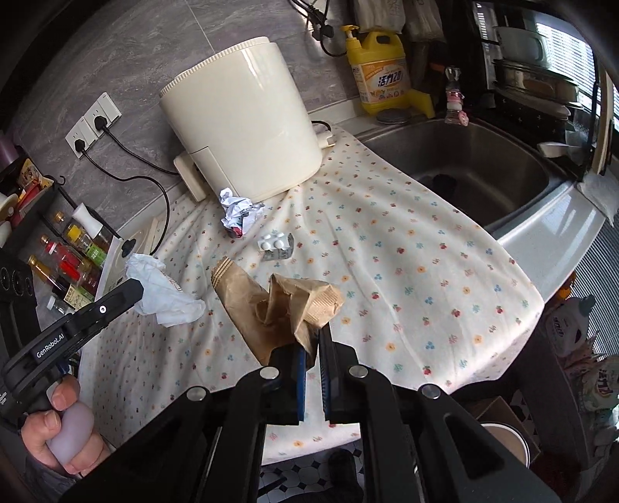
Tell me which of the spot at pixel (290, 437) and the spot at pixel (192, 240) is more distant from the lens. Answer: The spot at pixel (192, 240)
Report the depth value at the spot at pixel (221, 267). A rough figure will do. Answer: 13 centimetres
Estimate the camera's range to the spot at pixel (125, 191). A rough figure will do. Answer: 48 centimetres
